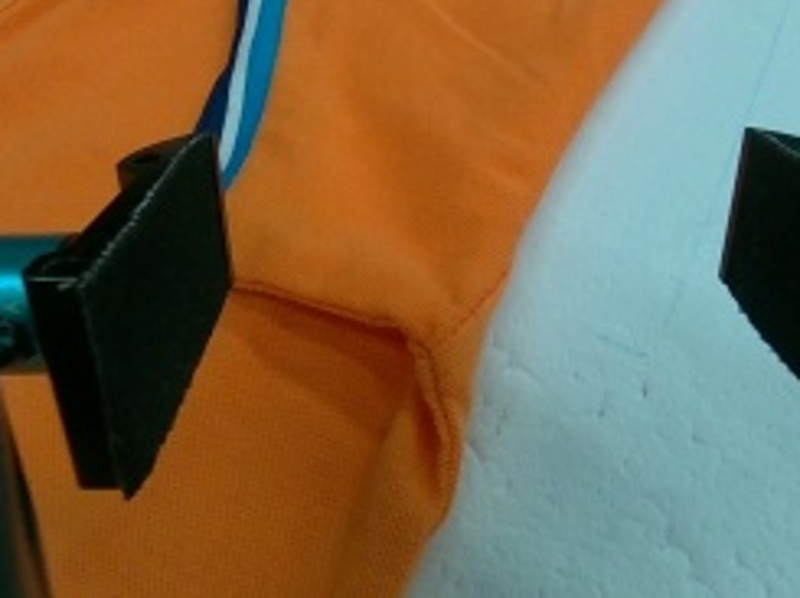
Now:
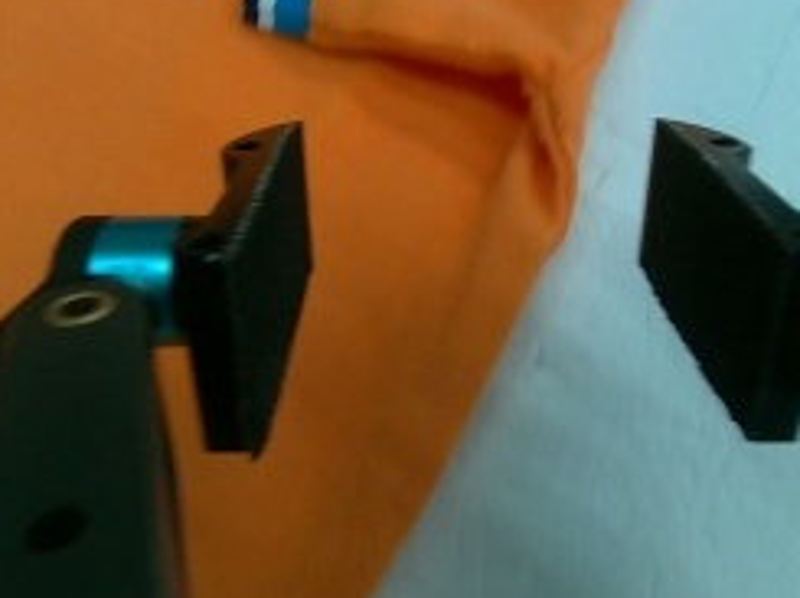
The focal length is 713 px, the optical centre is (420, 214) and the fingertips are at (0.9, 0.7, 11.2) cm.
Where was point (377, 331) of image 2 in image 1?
out of view
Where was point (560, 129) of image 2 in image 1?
[442, 392]
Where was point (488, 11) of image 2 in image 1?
[378, 253]
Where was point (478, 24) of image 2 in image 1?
[365, 272]
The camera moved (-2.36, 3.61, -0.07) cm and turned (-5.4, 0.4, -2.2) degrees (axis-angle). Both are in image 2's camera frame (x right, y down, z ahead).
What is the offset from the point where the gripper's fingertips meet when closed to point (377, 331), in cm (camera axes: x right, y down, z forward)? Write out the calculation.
In image 1: out of view, so can't triangulate
Depth ≈ 12.5 cm
Right of the camera = (x - centre x) * depth / focal length = (377 - 420) * 12.5 / 713 = -0.8 cm
Down from the camera = (y - centre y) * depth / focal length = (331 - 214) * 12.5 / 713 = 2.1 cm
From the fingertips = (right, down, depth) - fingertips = (-0.8, 2.1, 12.5) - (0.9, 0.7, 11.2) = (-1.7, 1.4, 1.3) cm
Between the fingers? maybe
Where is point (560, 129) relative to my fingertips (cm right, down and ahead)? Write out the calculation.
In image 1: (442, 392)
Lens distortion: small
Corrected for the turn = (442, 392) rotated by (5.4, -0.4, 2.2) degrees = (431, 323)
Parallax in y = 323 - 129 = 194 px
Pixels from centre = 323 - 214 = 109 px
Depth = (focal length * move down - pixels from centre * move ahead) / parallax = (713 * 3.61 - 109 * (-0.07)) / 194 = (2573.93 - (-7.63)) / 194 = 2581.56 / 194 = 13.3 cm
Right of the camera = (x - centre x) * depth / focal length = (560 - 420) * 13.3 / 713 = 2.6 cm
Down from the camera = (y - centre y) * depth / focal length = (129 - 214) * 13.3 / 713 = -1.6 cm
From the fingertips = (right, down, depth) - fingertips = (2.6, -1.6, 13.3) - (0.9, 0.7, 11.2) = (1.7, -2.3, 2.1) cm
Between the fingers? no
